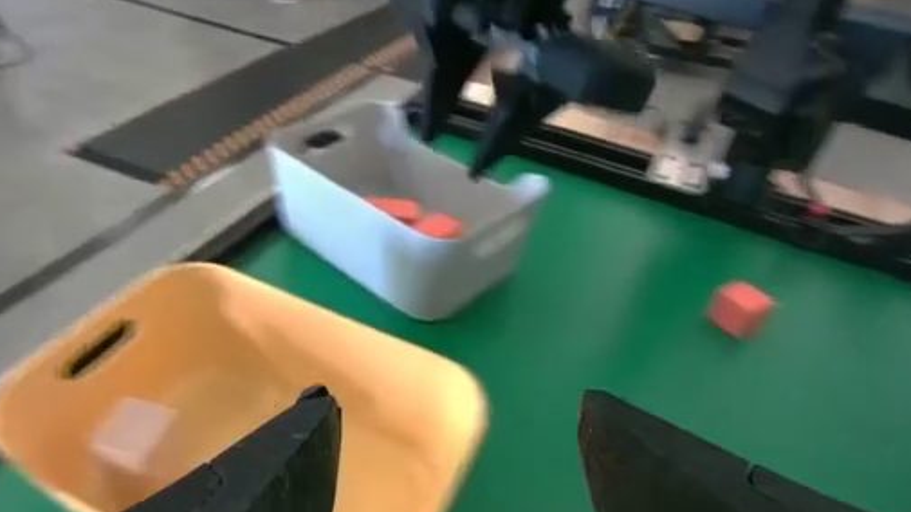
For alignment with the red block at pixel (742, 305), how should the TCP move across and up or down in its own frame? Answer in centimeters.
right: 24.2, then down: 9.1
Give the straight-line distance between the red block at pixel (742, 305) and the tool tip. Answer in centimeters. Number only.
41.3
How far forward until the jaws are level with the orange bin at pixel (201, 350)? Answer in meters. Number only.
0.237
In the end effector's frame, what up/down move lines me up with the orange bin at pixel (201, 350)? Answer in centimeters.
down: 9.2
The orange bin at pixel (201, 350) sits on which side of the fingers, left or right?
left
